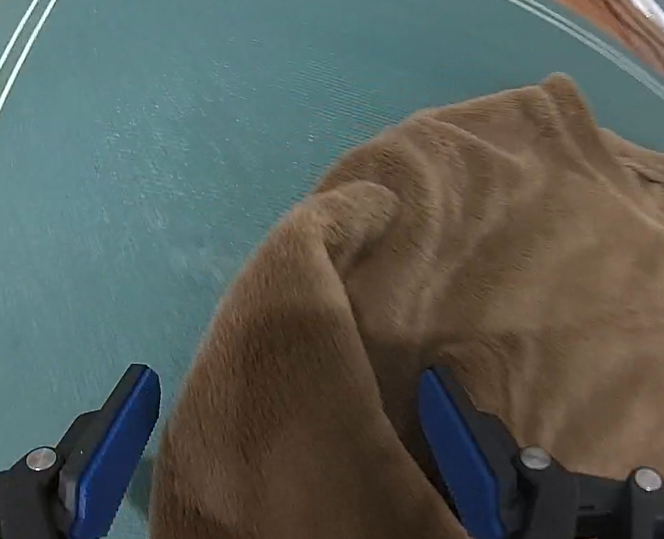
Nearer to camera: the spot at (636, 161), or the green mat near (128, 171)?
1) the green mat near (128, 171) 2) the spot at (636, 161)
1
What's the z-distance of the spot at (409, 473) from the camera?
1) 129 mm 2) 249 mm
1
Give an estimate of the distance between the spot at (367, 36) and the green mat near (128, 171).
1) 314 mm 2) 151 mm 3) 452 mm 4) 218 mm
2
Is the spot at (412, 216) further away from the camera than the spot at (339, 483)?
1) Yes 2) No
1
In this picture, how far from the camera is the spot at (130, 179)?
1) 698 mm 2) 261 mm 3) 160 mm 4) 427 mm
3
What distance separates the spot at (412, 216) from the spot at (130, 179)?
1) 115 mm 2) 74 mm 3) 31 mm 4) 48 mm
1
